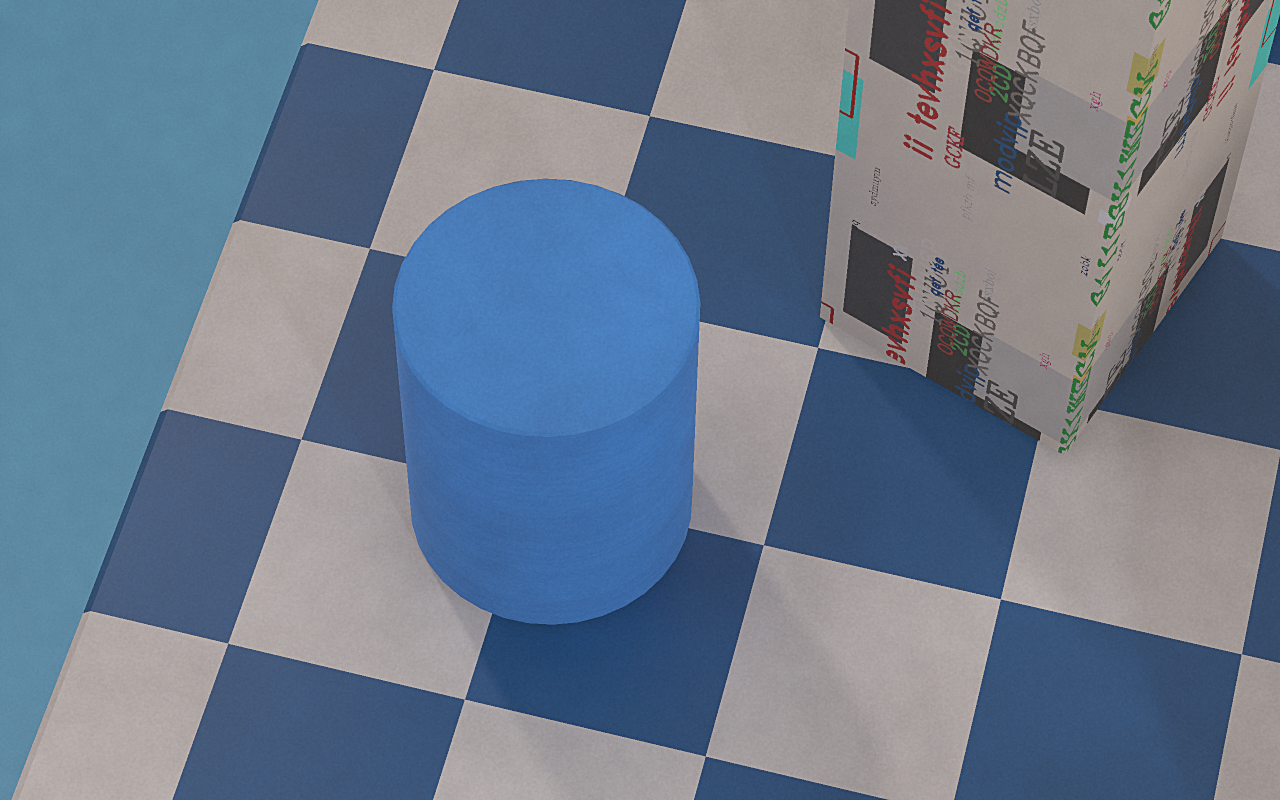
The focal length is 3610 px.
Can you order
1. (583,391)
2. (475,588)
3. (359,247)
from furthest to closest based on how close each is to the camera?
1. (359,247)
2. (475,588)
3. (583,391)

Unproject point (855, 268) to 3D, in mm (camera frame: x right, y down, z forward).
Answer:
(47, -29, 795)

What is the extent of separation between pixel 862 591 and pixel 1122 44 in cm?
15.7

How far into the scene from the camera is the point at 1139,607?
2.567 feet

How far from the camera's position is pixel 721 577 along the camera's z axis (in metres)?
0.785

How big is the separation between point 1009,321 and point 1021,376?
0.018 metres

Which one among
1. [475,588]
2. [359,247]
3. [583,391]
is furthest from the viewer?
[359,247]

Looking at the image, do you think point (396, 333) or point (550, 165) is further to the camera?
point (550, 165)

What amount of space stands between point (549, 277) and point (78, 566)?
3.650ft

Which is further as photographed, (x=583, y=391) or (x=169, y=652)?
(x=169, y=652)

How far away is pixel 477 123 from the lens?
84.9 centimetres

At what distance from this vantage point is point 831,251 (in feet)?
2.611

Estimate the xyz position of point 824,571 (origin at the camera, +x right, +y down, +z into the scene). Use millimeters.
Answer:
(40, 37, 786)

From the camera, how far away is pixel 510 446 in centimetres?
71.6

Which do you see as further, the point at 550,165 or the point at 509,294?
the point at 550,165

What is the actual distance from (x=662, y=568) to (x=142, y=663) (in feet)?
0.372

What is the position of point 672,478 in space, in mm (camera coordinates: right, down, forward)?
(7, 16, 753)

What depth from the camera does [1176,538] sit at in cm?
79.2

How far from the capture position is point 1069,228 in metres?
0.734

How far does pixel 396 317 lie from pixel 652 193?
0.129 m

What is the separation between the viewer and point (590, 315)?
0.725 m

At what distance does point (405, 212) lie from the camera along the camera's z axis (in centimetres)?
83.5

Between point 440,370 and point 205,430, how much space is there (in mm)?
104
